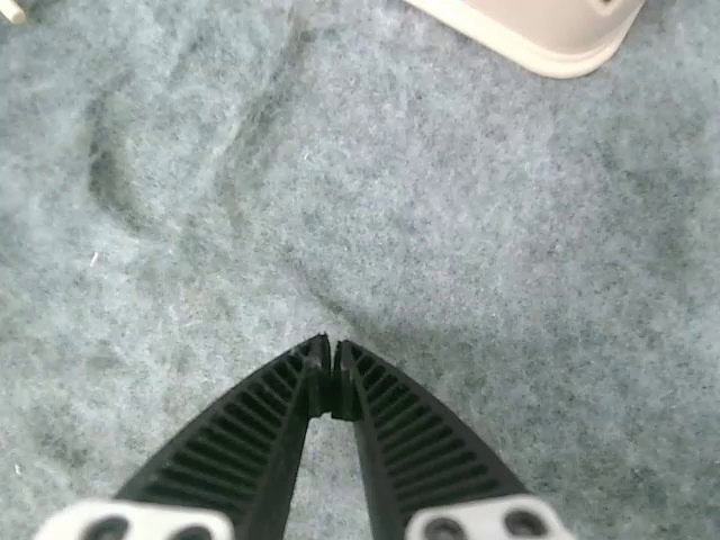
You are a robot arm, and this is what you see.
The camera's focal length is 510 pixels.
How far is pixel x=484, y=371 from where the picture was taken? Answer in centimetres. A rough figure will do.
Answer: 14
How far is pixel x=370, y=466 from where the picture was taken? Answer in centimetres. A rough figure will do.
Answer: 9
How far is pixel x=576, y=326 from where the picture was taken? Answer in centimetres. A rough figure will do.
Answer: 14
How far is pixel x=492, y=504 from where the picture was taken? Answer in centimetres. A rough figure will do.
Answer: 8
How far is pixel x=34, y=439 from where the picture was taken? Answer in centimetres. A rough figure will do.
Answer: 14
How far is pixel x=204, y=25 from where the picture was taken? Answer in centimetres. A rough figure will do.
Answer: 15
